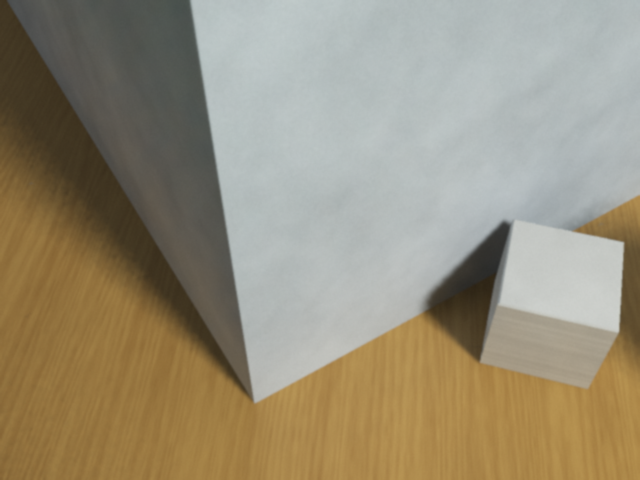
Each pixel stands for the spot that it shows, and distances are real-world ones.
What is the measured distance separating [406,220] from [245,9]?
0.420 ft

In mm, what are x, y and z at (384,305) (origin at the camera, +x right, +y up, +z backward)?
(28, -28, -330)

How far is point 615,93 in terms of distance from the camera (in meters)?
0.31

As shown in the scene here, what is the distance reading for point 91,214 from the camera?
39.5 cm

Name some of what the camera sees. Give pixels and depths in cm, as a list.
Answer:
- cube (554, 304): 30.2 cm

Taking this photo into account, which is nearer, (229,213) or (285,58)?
(285,58)

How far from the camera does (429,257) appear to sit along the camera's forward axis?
322mm

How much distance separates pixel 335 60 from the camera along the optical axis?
0.21m

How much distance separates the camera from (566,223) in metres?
0.38

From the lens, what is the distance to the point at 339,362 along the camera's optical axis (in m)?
0.34

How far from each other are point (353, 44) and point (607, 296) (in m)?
0.16

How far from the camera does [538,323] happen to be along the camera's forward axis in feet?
1.00

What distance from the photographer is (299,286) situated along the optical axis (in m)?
0.28

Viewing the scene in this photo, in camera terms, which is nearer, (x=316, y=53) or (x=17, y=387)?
(x=316, y=53)

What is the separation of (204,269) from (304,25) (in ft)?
0.42

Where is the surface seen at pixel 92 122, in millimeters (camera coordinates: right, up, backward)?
(-119, 62, -401)

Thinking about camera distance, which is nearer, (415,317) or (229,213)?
(229,213)

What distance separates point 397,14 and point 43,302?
0.23 meters
